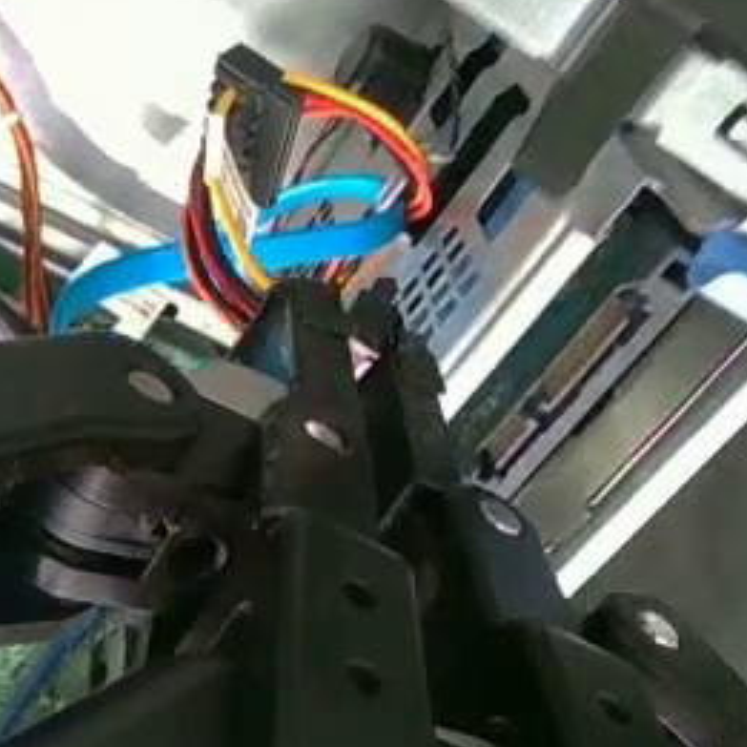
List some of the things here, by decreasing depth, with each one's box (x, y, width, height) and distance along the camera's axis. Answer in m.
- blue flat cable: [52, 175, 354, 157], 0.217 m
- black power connector: [218, 46, 85, 160], 0.189 m
- green circuit board: [449, 209, 232, 246], 0.175 m

